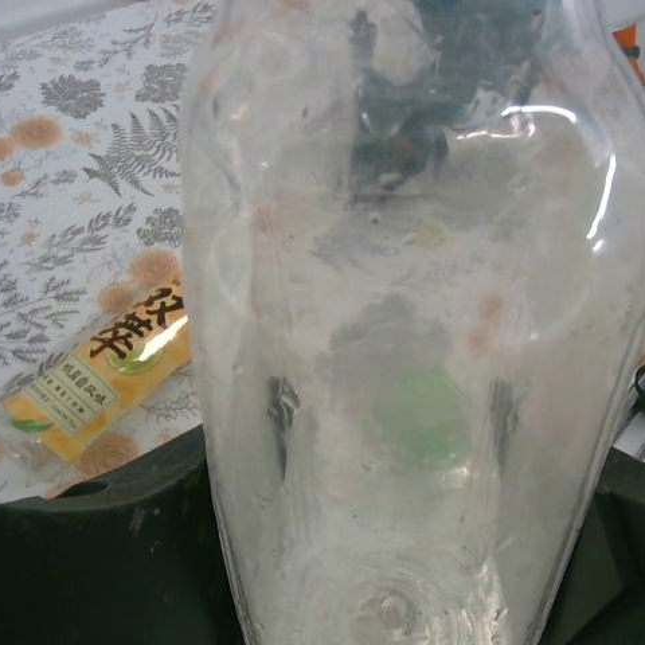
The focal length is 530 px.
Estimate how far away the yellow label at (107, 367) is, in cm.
38.1
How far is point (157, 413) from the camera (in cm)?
42.3
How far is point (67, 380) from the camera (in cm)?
36.0
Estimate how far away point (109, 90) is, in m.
0.55
